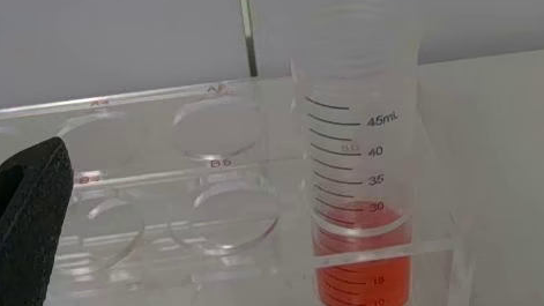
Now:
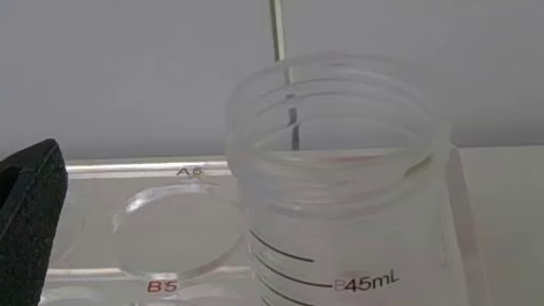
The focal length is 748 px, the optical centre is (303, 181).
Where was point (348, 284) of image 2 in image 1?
[365, 120]
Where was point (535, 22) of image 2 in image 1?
out of view
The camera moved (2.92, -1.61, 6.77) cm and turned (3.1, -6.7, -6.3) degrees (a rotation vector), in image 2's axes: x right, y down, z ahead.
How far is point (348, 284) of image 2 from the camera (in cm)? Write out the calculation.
In image 1: (365, 120)
Lens distortion: small
Without the rotation = (365, 120) rotated by (-3.1, 6.7, 6.3) degrees = (458, 172)
Disparity in y = 172 - 284 = -112 px
Pixels from centre = 172 - 181 = -9 px
Depth = (focal length · move down - pixels from centre · move ahead) / disparity = (748 · (-1.61) - (-9) · 6.77) / (-112) = (-1204.28 - (-60.93)) / (-112) = -1143.35 / (-112) = 10.2 cm
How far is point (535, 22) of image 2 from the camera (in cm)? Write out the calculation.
In image 1: out of view, so can't triangulate
Estimated depth ≈ 27.8 cm
